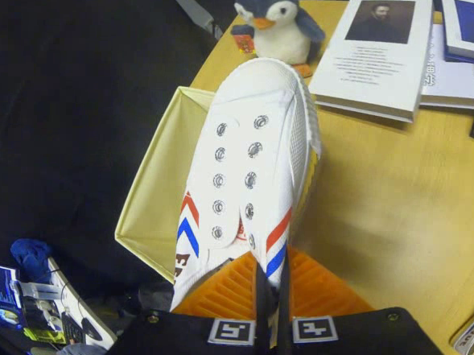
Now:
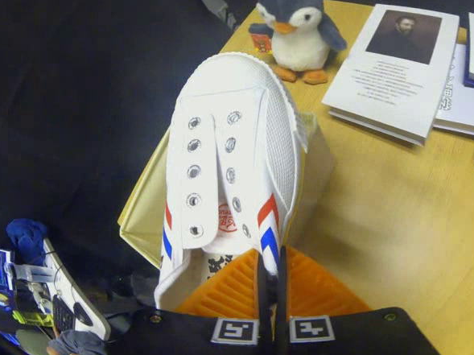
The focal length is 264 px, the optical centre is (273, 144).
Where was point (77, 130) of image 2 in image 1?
[74, 147]
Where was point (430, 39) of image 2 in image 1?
[406, 20]
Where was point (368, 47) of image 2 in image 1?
[347, 36]
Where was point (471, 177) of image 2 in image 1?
[468, 151]
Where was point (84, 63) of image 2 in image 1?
[76, 80]
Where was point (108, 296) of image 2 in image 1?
[119, 314]
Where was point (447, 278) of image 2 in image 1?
[459, 257]
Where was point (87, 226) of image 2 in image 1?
[90, 245]
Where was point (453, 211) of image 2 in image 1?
[455, 187]
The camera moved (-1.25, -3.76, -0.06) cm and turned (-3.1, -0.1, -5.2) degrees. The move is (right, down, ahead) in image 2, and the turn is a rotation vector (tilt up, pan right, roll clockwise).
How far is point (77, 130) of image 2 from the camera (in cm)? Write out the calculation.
Match in image 1: (74, 147)
Lens distortion: too large to triangulate
Estimated depth ≈ 74.9 cm
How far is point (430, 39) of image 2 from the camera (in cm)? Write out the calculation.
Match in image 1: (406, 20)
Lens distortion: too large to triangulate
Estimated depth ≈ 34.7 cm
